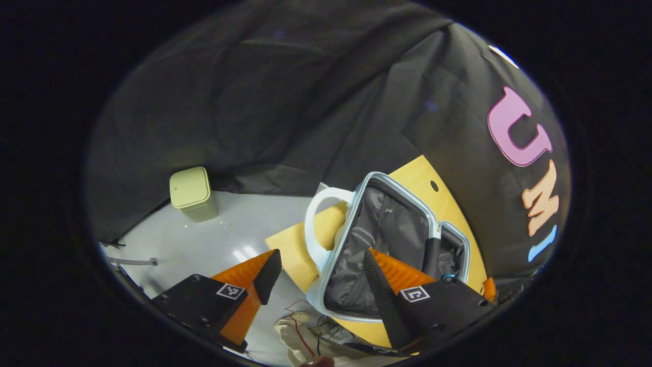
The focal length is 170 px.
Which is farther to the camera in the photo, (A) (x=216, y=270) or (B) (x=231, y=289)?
(A) (x=216, y=270)

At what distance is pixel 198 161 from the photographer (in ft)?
1.637

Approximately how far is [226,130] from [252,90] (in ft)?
0.555

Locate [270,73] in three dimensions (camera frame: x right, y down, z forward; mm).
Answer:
(-136, -313, 288)

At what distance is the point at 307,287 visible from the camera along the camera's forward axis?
19.4 centimetres

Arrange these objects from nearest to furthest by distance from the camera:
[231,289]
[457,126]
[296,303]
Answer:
[231,289] < [457,126] < [296,303]

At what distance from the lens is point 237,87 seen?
0.276m

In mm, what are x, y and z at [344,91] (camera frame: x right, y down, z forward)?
(69, -412, 524)

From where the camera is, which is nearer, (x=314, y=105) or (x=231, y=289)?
(x=231, y=289)

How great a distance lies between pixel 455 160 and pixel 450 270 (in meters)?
0.495

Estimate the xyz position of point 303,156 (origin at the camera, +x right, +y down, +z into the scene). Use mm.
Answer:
(-119, -179, 835)

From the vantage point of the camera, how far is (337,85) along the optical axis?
47.9cm

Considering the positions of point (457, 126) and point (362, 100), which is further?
point (362, 100)

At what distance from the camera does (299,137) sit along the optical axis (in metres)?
0.712

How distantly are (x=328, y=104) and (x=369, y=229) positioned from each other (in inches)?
21.64

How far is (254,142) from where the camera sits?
555 mm

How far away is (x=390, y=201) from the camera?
1.019 ft

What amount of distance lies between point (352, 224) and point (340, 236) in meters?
0.032

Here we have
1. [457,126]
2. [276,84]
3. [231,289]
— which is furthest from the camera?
[457,126]

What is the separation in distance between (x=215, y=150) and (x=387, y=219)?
1.935 ft

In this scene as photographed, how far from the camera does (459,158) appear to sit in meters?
0.503

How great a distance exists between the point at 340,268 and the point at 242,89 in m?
0.460

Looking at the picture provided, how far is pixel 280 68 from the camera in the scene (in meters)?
0.287
